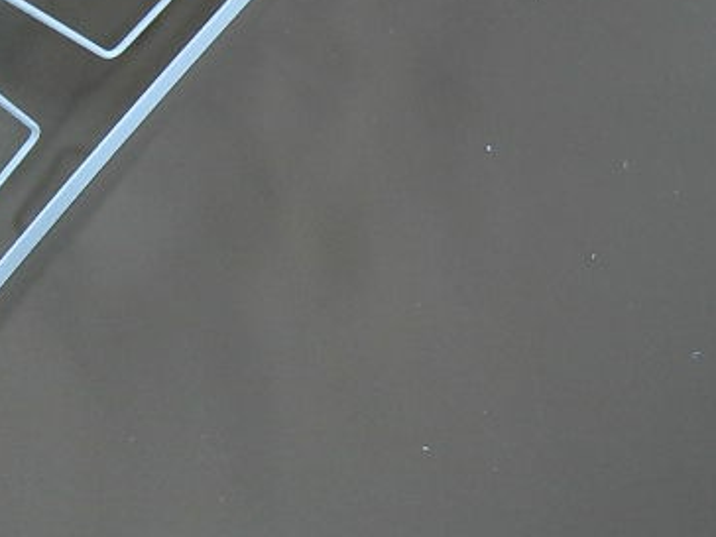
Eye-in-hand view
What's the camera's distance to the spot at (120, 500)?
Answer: 0.403 meters
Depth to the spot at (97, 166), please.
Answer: 0.418 meters
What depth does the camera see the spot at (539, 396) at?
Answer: 0.385 meters
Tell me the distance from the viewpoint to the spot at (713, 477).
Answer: 0.373 meters
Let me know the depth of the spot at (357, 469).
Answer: 0.392 meters
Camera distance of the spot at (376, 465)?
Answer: 0.391 meters
